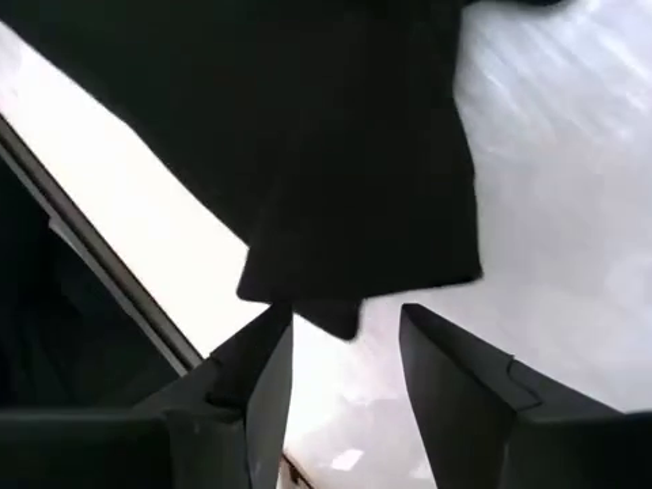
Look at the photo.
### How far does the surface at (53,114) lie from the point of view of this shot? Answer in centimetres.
about 21.2 centimetres

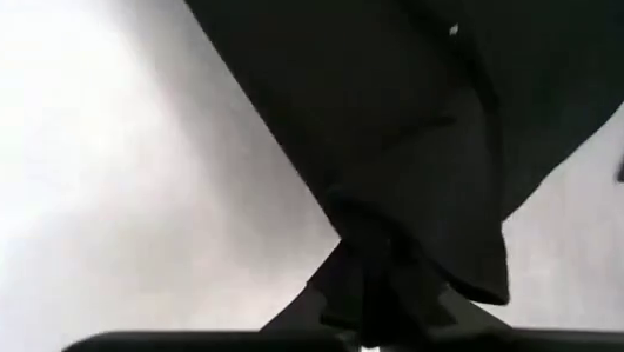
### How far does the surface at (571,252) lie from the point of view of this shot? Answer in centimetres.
about 20.8 centimetres

